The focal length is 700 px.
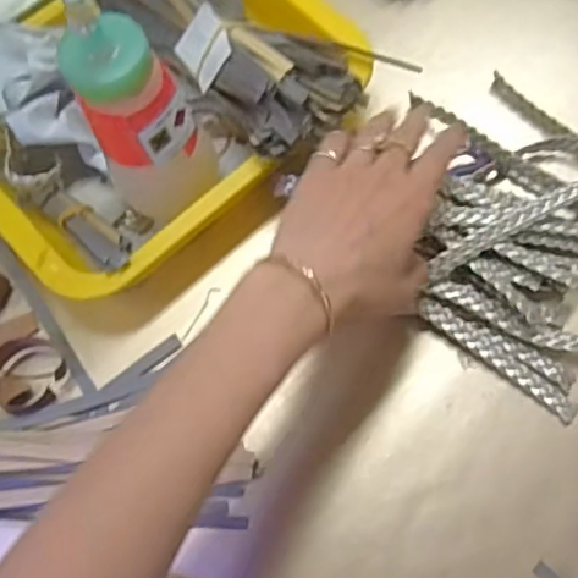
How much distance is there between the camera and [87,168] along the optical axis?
0.489 meters

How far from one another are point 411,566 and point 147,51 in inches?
12.20

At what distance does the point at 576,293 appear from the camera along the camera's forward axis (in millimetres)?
432

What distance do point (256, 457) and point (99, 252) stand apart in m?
0.153

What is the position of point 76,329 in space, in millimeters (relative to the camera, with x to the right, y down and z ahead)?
(-133, 28, 460)

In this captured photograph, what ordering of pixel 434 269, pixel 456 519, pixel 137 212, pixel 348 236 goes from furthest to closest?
1. pixel 137 212
2. pixel 434 269
3. pixel 456 519
4. pixel 348 236

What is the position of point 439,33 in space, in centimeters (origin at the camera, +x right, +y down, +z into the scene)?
(11.3, -18.6, 52.3)

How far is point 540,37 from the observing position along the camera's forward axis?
510mm

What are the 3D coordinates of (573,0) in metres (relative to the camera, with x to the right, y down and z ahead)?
(0.211, -0.211, 0.516)

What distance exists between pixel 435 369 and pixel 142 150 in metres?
0.212

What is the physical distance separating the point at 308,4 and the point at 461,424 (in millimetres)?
295

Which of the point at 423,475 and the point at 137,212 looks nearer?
the point at 423,475

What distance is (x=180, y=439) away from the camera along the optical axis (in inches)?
11.30

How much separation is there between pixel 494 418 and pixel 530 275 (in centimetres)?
9.1

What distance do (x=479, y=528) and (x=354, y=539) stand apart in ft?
0.236

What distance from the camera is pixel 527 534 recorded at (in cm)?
37.7

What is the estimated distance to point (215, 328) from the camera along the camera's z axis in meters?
0.317

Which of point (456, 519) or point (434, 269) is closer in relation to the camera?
point (456, 519)

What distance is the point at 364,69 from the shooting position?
467 mm

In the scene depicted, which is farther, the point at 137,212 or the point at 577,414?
the point at 137,212

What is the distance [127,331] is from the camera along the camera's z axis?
1.525 feet

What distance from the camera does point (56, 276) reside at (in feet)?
1.401

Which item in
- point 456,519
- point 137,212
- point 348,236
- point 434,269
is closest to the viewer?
point 348,236
